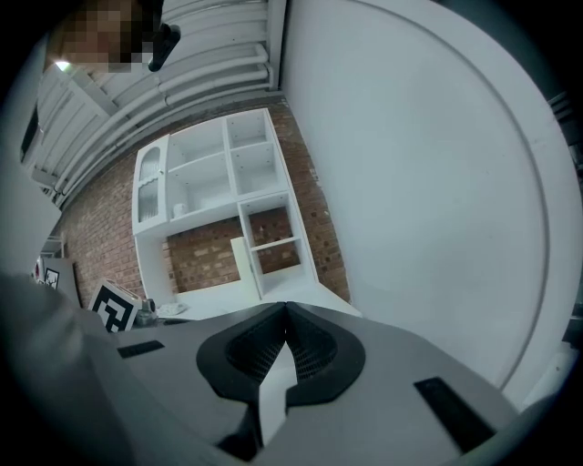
**Question:** For the log: distance between the surface at (212,156) and the surface at (310,157)? Report lengths in centimeters.
**Answer:** 72.9 cm.

**Question:** Depth of the surface at (334,180) from the viewer? Report lengths in centimeters.
**Answer:** 80.6 cm.

**Question:** The surface at (317,187): less than 40 cm from camera?
**Answer:** No.

**Question:** please estimate depth for the surface at (222,264)
Report lengths in centimeters.
**Answer:** 86.8 cm.

**Question:** Say which is nearer to the lens: the surface at (236,199) or the surface at (310,157).
**Answer:** The surface at (236,199).

**Question:** Estimate depth: the surface at (212,156). Report lengths in centimeters.
**Answer:** 65.0 cm.

